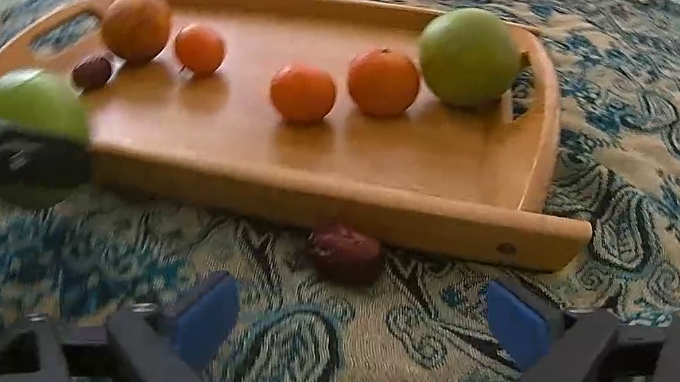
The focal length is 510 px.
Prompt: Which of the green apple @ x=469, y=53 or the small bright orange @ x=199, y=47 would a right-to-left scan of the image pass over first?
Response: the green apple

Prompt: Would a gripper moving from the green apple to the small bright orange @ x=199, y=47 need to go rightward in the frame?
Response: no

